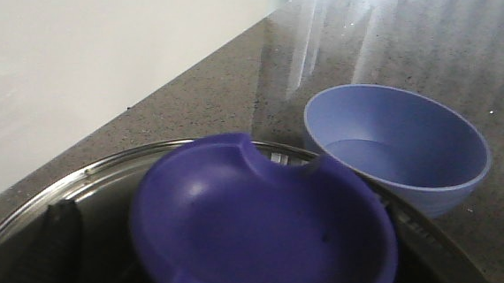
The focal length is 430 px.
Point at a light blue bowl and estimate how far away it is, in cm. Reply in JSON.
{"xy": [400, 139], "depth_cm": 43.4}
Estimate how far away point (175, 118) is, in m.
0.465
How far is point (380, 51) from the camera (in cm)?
65.1
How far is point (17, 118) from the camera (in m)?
0.347
